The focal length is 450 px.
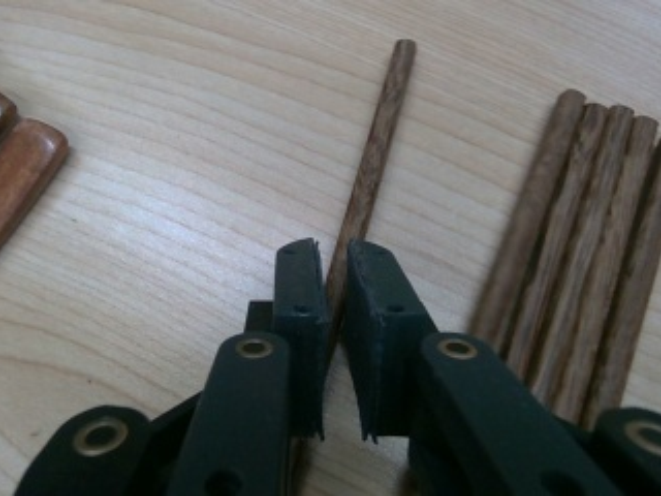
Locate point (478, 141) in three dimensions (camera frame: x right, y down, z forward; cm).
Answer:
(4.4, -3.2, 13.8)

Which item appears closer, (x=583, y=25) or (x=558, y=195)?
(x=558, y=195)

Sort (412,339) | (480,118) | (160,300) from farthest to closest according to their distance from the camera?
1. (480,118)
2. (160,300)
3. (412,339)

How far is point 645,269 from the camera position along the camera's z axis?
0.122 m

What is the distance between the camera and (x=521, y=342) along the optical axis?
0.369 feet

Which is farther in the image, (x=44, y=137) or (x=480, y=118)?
(x=480, y=118)

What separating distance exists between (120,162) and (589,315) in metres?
0.132

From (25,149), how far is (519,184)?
0.139 m

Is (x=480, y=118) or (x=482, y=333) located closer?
(x=482, y=333)

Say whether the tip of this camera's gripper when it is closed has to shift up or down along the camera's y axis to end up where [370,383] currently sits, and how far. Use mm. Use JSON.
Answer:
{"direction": "down", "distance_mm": 17}

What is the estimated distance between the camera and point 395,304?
3.02 inches

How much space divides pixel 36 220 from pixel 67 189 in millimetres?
12

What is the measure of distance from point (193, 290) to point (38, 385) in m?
0.043

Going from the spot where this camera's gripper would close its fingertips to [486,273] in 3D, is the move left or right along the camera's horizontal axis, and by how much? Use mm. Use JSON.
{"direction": "right", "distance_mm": 42}

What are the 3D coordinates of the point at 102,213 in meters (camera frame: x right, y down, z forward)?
(-0.063, -0.009, 0.119)

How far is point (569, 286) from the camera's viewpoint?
11.8 cm

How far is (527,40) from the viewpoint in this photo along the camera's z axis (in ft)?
0.504

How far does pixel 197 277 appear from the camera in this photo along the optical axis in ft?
0.380

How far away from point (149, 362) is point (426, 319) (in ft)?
0.231

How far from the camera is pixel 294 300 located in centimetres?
7.8

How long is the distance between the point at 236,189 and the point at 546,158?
0.087 metres

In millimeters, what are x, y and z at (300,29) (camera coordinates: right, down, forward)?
(-10, -72, 148)

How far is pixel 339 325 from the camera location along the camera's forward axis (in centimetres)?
9.6

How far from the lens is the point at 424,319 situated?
0.075 metres

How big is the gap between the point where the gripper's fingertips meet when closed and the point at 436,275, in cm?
3.1

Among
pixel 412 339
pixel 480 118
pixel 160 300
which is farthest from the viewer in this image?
pixel 480 118

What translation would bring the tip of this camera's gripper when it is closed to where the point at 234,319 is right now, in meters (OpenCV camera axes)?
(-0.024, 0.012, 0.000)
